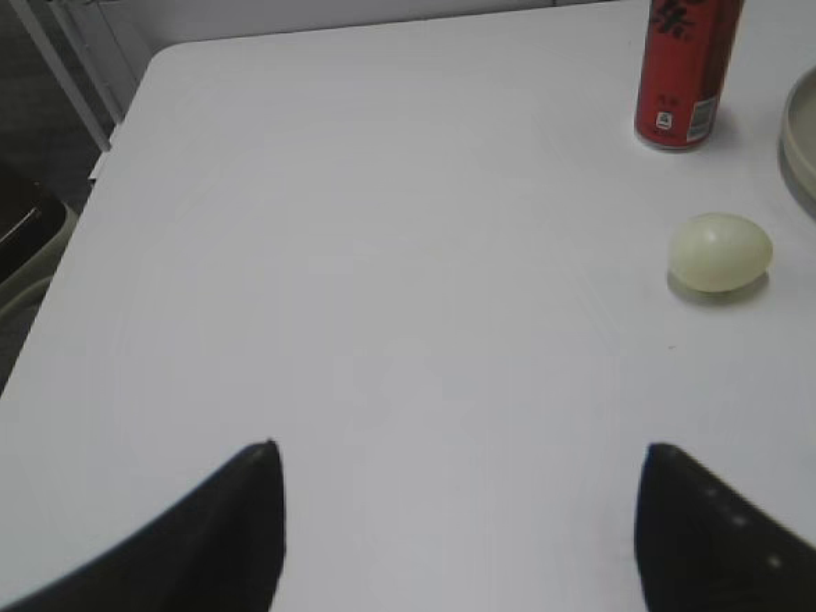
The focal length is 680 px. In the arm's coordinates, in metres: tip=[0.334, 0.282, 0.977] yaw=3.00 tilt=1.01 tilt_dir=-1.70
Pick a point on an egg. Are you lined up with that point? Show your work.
Egg: pixel (722, 251)
Where the gripper would land, going straight down: below the picture
Gap right in the picture: about 0.147 m
Gap up in the picture: about 0.215 m
Picture right, in the arm's axes = (cos(yaw), sin(yaw)) = (cos(3.00), sin(3.00)) = (-0.990, 0.141)
Picture up, in the arm's axes = (-sin(yaw), cos(yaw)) = (-0.141, -0.990)
Move = gap right * picture right + gap up * picture up = 0.147 * (-0.990, 0.141) + 0.215 * (-0.141, -0.990) = (-0.176, -0.192) m
New position = tip + move = (0.334, 0.282) + (-0.176, -0.192) = (0.158, 0.090) m
Distance to move = sqrt((-0.176)^2 + (-0.192)^2) = 0.260 m
Lined up (within 0.02 m)? 0.260 >= 0.02, so no
